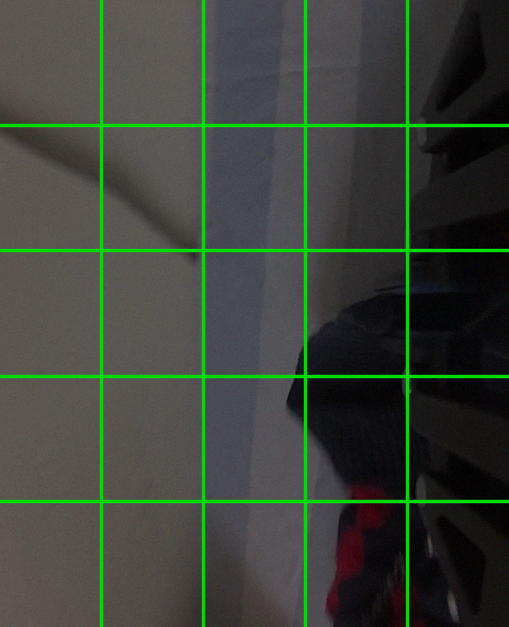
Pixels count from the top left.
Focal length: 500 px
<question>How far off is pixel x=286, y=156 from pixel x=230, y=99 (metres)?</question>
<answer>0.035 m</answer>
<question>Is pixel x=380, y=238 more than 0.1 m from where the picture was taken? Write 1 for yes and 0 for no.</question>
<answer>1</answer>
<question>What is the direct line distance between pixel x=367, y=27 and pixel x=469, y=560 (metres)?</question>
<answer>0.185 m</answer>
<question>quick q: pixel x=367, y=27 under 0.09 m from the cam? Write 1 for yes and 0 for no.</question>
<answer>0</answer>
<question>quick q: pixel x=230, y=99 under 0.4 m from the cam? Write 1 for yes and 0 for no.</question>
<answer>1</answer>
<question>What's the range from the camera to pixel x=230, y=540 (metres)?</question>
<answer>0.292 m</answer>
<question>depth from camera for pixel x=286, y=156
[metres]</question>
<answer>0.202 m</answer>
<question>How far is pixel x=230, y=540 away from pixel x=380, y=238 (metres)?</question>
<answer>0.213 m</answer>
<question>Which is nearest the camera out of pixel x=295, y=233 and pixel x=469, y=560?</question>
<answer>pixel x=469, y=560</answer>
